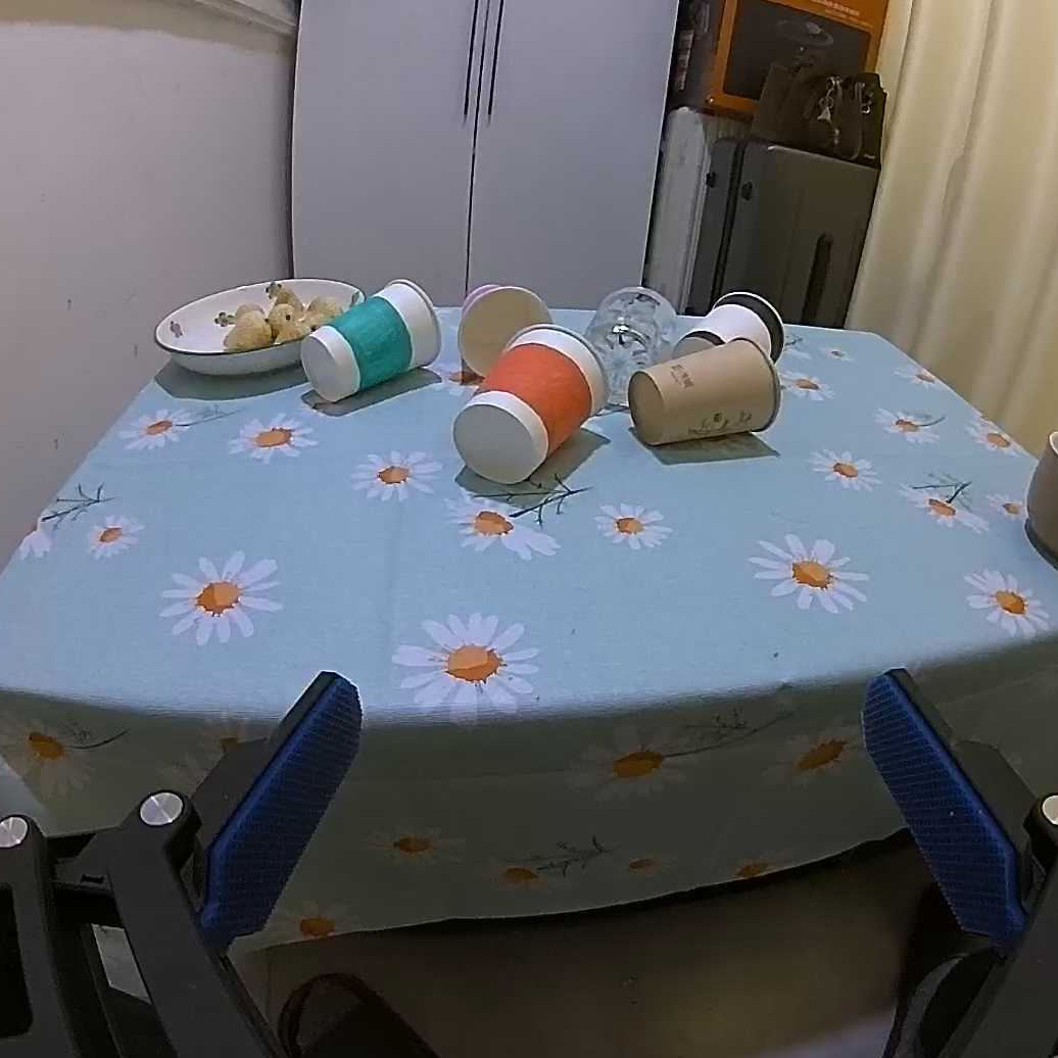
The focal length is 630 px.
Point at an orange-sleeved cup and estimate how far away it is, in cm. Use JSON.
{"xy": [529, 416], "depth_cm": 34.2}
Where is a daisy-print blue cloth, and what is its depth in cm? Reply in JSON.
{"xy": [614, 577], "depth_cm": 31.1}
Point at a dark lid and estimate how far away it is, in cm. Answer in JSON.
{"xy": [768, 316], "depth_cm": 51.1}
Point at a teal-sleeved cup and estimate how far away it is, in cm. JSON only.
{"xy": [371, 339], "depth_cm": 41.7}
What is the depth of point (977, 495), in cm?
42.9
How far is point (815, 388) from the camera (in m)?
0.56
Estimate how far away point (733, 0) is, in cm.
109.8
